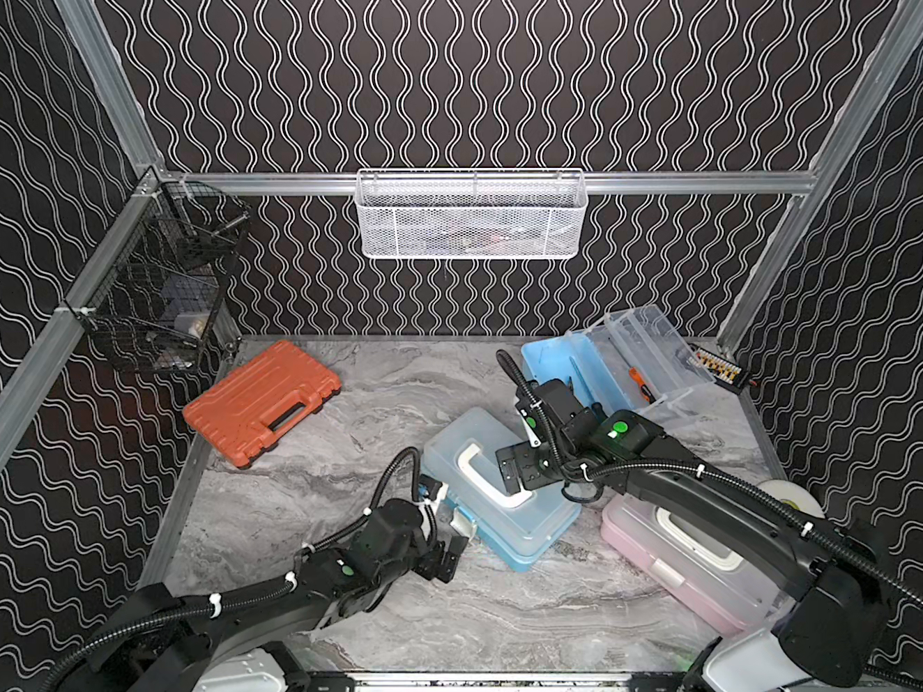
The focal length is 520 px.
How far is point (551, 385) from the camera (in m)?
0.61
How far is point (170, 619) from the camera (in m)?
0.47
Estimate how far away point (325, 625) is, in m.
0.61
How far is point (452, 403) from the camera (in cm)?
111.3
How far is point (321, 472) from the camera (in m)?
1.00
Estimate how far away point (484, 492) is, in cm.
83.7
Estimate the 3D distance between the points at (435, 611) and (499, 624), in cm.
10.5
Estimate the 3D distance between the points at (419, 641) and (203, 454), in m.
0.56
